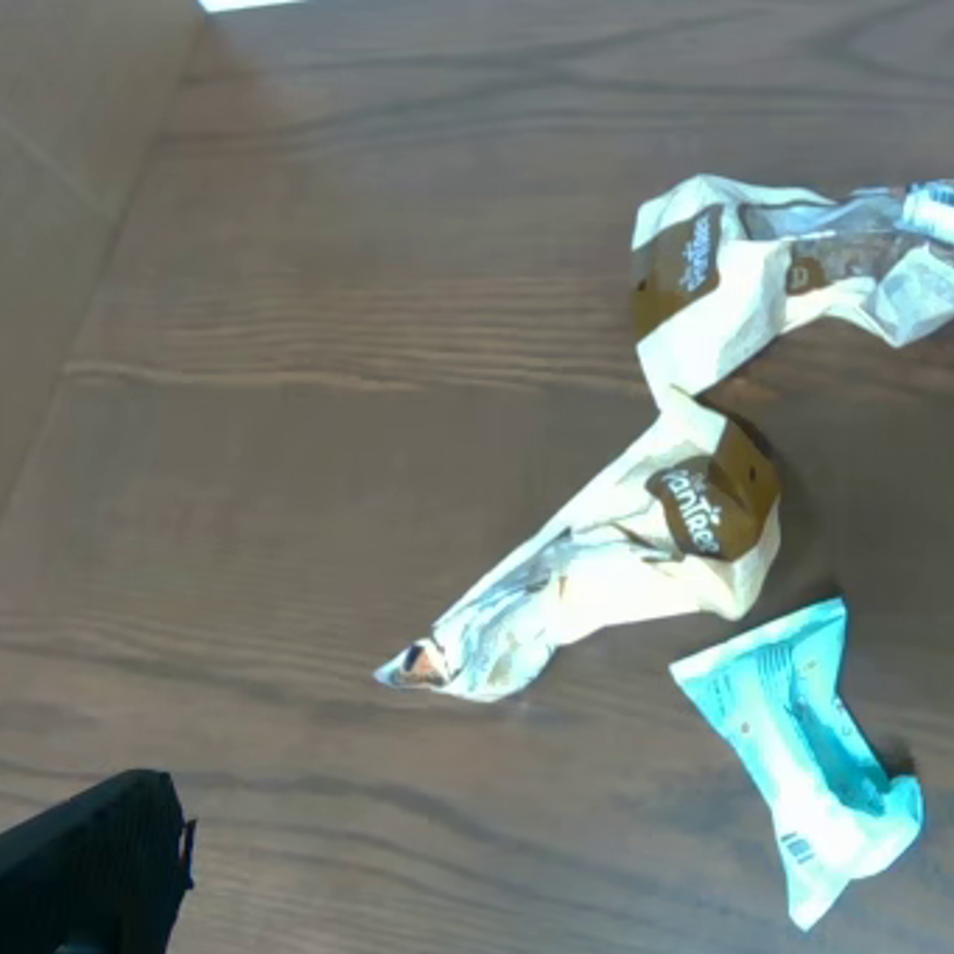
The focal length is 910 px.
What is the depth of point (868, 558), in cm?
44.8
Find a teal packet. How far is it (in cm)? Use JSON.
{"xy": [759, 684], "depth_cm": 39.4}
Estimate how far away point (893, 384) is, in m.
0.477
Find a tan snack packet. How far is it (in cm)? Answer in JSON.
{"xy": [759, 255], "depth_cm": 46.4}
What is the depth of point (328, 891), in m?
0.462
